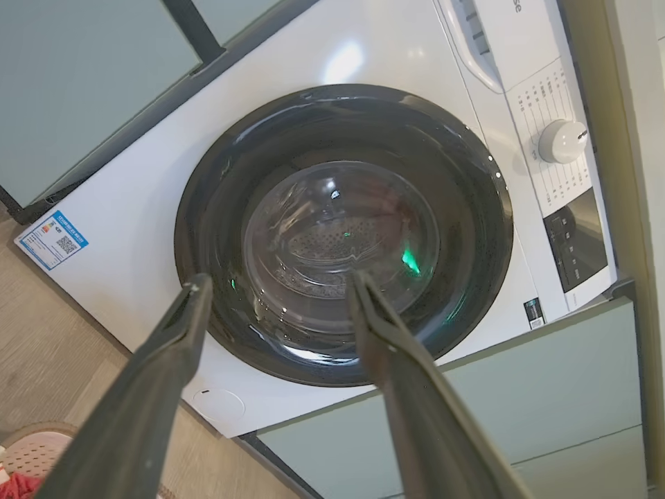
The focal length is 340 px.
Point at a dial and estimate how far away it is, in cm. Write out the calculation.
Pixel: (562, 141)
Endpoints: (537, 139), (585, 144)
Size in pixels = sqrt((585 - 537)^2 + (144 - 139)^2) = 48 px
True size ≈ 6.1 cm
Depth = focal length * true size / size in pixels = 340 * 6.1 / 48 = 43.2 cm
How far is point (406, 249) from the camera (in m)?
0.521
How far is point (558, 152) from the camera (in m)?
0.423
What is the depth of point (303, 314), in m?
0.580
